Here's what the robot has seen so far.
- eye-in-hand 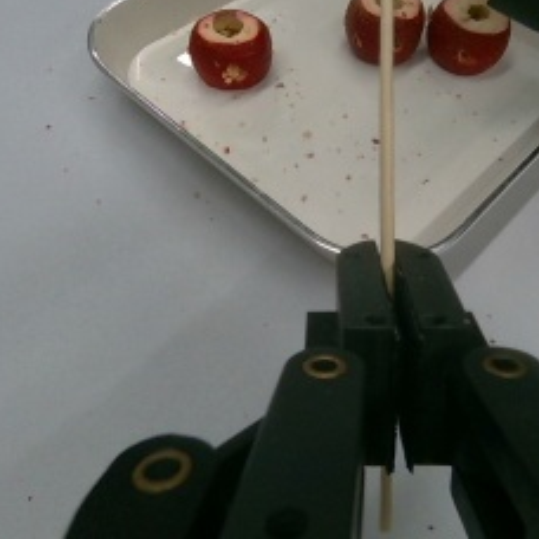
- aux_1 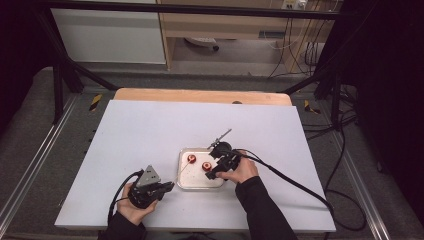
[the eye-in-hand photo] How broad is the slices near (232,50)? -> 3 centimetres
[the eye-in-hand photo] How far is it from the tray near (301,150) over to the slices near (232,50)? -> 4 centimetres
